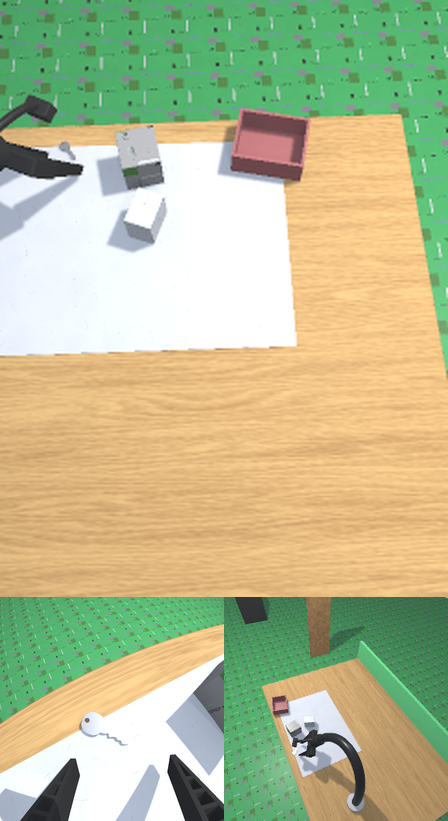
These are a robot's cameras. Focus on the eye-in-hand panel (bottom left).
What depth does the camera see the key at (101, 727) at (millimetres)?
120 mm
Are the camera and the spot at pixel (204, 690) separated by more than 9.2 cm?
yes
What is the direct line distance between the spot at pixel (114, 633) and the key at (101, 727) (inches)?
47.9 in
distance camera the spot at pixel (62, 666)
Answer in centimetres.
104.9 cm
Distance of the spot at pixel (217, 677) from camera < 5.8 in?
yes
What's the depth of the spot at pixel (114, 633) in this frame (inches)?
45.3 in
